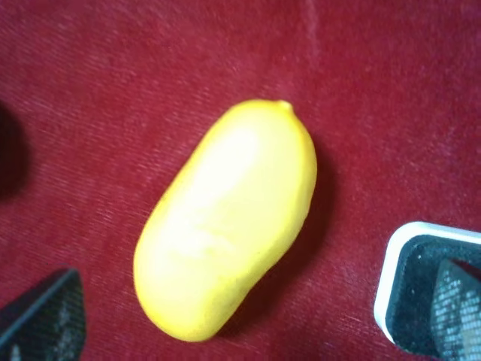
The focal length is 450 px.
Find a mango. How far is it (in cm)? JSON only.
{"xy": [231, 213], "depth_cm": 18.5}
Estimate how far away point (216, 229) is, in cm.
18.6
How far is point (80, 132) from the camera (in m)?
0.25
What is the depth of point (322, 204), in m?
0.24
